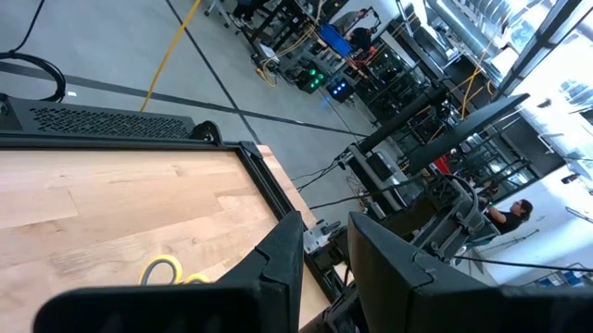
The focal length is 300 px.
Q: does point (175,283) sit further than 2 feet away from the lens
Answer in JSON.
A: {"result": false}
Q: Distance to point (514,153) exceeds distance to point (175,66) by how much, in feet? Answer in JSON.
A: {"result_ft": 5.4}
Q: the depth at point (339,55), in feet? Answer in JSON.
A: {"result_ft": 14.9}
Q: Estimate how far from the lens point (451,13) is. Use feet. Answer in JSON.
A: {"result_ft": 13.9}
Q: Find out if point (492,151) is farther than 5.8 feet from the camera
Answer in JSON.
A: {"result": true}
